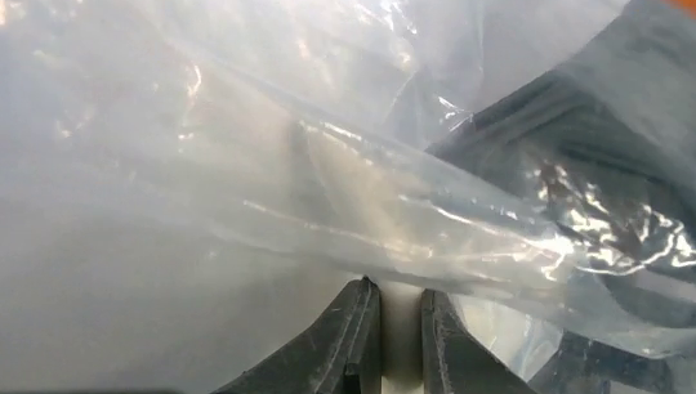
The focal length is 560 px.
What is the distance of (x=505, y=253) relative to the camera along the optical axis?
149 mm

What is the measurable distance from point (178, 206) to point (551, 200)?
0.09 meters

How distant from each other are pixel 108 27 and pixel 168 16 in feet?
0.04

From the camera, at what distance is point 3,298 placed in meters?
0.10

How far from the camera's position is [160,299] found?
12.0cm

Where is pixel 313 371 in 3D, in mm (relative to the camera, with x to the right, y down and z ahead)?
(-5, 27, 86)

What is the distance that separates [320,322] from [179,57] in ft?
0.20

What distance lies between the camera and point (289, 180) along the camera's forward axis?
0.14 m

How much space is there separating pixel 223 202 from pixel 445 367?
0.07 meters

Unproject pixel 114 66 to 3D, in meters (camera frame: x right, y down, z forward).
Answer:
(-0.042, -0.024, 0.110)

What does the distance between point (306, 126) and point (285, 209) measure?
0.02m

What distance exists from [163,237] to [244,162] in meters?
0.02

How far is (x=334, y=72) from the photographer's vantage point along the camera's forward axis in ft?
0.48

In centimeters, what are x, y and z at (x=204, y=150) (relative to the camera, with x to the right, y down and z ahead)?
(-3.0, -1.0, 12.3)

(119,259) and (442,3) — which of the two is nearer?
(119,259)

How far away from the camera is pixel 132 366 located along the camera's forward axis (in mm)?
119

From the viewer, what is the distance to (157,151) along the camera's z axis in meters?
0.12

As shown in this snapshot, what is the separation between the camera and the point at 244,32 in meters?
0.13

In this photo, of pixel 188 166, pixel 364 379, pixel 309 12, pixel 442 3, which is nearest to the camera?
pixel 364 379

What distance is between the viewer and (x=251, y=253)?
0.440 ft

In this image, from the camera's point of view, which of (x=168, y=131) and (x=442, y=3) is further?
(x=442, y=3)

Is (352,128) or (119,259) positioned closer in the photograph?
(119,259)

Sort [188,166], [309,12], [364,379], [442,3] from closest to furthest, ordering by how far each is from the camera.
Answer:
1. [364,379]
2. [188,166]
3. [309,12]
4. [442,3]
